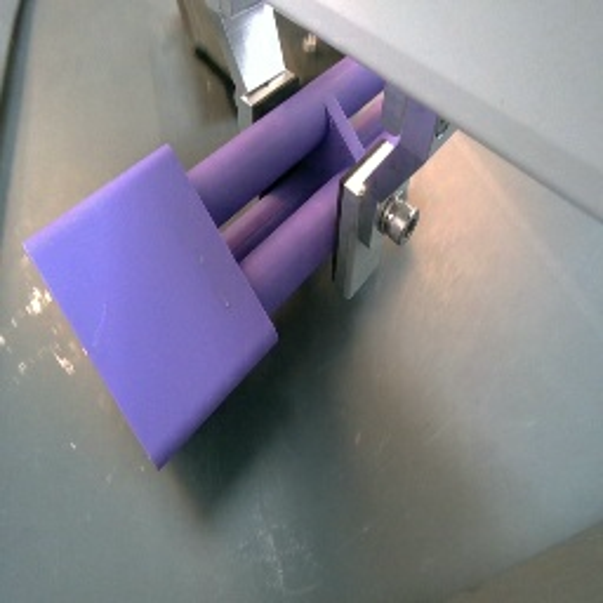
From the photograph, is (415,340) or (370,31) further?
(415,340)

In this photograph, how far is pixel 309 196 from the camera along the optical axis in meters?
0.151

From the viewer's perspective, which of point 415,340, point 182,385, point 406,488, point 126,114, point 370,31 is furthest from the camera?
point 126,114

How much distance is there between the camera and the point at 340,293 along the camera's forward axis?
0.159 metres

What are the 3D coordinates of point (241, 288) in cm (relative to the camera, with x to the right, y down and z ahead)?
(-1.6, -0.3, 11.0)

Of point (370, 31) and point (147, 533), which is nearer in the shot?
point (370, 31)

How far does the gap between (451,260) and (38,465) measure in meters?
0.177

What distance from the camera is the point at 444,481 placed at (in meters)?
0.123

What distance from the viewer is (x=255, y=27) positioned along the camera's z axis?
13.2 cm

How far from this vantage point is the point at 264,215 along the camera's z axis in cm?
14.5

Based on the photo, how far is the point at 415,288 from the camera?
0.520 ft

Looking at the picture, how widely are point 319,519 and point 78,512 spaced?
3.22 inches

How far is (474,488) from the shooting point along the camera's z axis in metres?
0.121

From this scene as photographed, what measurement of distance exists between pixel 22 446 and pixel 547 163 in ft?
0.564

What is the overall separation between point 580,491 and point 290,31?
247mm

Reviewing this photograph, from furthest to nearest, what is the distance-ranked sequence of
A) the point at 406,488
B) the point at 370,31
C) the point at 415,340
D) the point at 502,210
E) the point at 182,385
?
the point at 502,210
the point at 415,340
the point at 406,488
the point at 182,385
the point at 370,31

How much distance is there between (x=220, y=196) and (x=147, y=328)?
41 mm

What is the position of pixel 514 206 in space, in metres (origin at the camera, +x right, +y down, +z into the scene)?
(0.107, -0.035, 0.178)

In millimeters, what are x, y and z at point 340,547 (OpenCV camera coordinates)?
(15, 58, 116)

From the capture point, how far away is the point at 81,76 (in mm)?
253

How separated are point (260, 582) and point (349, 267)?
0.083 meters

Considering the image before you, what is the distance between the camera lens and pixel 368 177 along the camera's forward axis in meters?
0.117

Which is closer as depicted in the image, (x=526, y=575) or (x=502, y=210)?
(x=526, y=575)
